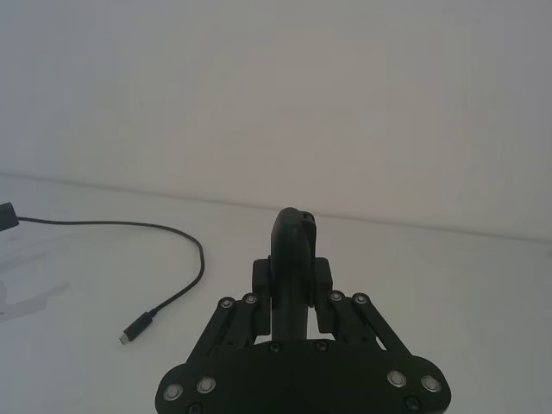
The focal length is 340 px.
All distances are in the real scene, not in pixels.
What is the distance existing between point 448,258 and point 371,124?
8.43 inches

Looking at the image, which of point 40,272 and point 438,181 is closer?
point 40,272

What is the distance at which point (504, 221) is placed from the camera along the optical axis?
50.3 centimetres

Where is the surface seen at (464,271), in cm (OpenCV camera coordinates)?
(24.3, 8.2, 43.2)

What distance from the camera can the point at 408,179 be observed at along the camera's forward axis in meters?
0.516

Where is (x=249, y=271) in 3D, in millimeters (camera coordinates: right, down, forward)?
(-32, 83, 439)

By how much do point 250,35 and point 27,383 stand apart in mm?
482

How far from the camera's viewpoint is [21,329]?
36.3cm

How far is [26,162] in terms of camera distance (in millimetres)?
738

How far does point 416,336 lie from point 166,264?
312 millimetres

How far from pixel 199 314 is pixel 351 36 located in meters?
0.397

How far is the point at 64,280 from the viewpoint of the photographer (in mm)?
424

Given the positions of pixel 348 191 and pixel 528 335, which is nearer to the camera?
pixel 528 335

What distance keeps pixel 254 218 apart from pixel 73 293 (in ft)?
0.874

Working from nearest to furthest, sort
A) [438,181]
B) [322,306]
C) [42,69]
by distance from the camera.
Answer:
[322,306]
[438,181]
[42,69]

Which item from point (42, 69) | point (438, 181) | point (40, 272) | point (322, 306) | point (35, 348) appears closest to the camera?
point (322, 306)

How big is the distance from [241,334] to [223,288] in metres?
0.288

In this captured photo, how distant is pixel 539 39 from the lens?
15.38 inches

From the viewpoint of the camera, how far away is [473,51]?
415mm

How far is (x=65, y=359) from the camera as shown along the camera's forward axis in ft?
1.094

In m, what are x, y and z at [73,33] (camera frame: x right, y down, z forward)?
(-0.331, -0.288, 0.555)

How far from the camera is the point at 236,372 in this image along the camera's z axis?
104mm
